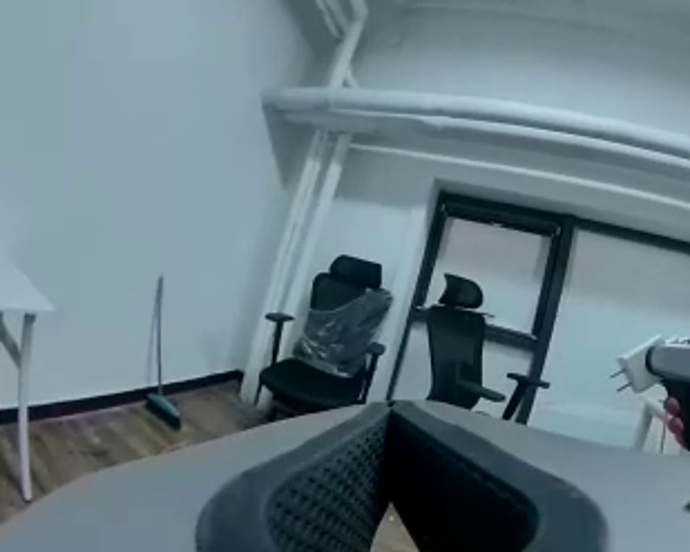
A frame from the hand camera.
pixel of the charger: (x=635, y=372)
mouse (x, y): No mouse in this image.
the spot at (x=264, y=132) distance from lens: 7.4 feet.
